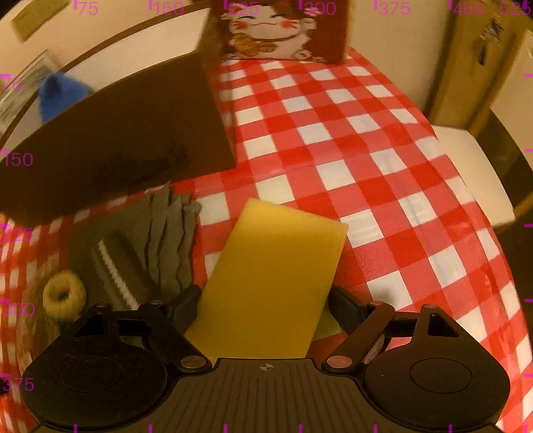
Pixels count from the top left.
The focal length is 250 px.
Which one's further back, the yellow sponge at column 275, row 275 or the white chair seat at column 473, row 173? the white chair seat
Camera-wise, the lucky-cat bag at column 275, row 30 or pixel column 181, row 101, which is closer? pixel column 181, row 101
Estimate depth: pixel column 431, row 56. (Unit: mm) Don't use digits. five hundred nineteen millimetres
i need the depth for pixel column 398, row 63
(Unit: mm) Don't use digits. five hundred fifty-eight millimetres
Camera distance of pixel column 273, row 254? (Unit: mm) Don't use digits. one hundred thirty-three millimetres
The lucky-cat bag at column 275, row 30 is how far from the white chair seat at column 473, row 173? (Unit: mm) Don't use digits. six hundred eighty-eight millimetres
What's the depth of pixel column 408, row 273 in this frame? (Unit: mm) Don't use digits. one hundred fifty-nine millimetres
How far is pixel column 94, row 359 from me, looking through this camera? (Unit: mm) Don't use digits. forty-nine millimetres
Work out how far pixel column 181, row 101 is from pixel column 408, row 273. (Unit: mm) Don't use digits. two hundred two millimetres
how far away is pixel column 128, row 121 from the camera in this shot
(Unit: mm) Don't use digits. one hundred fifty-two millimetres
